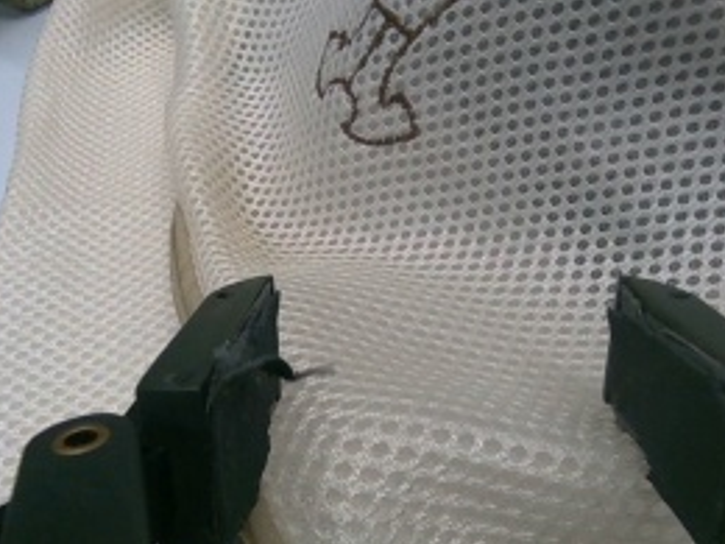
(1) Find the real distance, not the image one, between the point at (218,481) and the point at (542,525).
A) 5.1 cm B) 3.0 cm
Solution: A
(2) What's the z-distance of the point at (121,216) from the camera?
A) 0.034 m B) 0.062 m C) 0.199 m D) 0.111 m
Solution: C
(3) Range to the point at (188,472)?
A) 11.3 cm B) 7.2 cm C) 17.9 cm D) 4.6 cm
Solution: B
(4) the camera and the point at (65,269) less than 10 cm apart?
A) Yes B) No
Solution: B
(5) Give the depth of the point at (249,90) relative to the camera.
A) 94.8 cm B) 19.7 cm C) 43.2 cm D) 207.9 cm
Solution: B
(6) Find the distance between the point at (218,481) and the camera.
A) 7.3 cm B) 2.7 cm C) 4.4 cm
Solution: A
